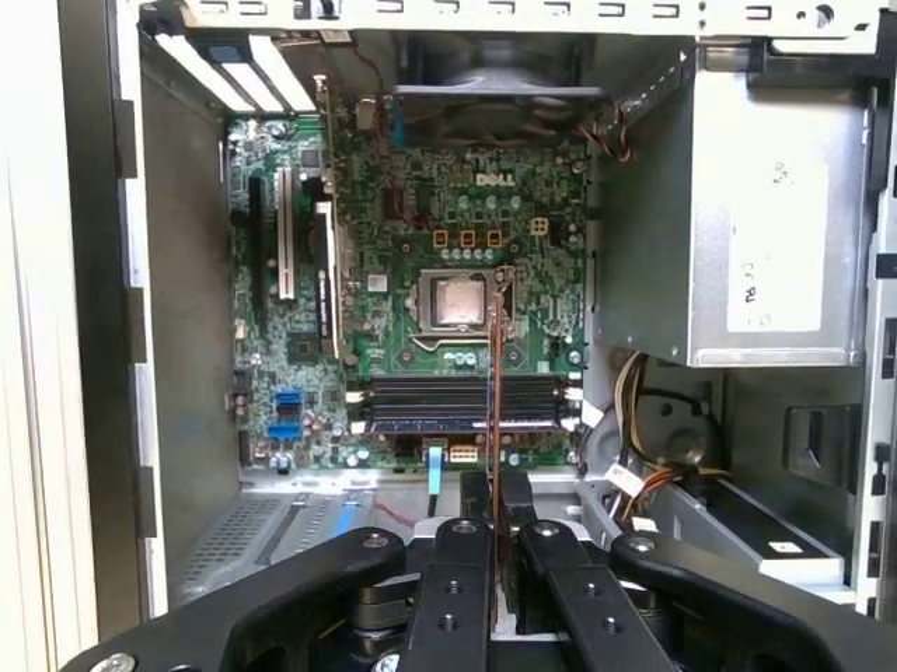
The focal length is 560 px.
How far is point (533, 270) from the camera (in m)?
0.386
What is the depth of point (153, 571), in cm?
24.2
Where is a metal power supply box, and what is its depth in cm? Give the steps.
Pixel: (736, 217)
Edges: (729, 366), (744, 74)
Span in pixels = √((744 − 729)² + (366 − 74)²) = 292 px
Actual span ≈ 12.8 cm
Depth = focal length × actual span ÷ span in pixels = 560 × 12.8 ÷ 292 = 24.5 cm
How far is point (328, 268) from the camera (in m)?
0.313
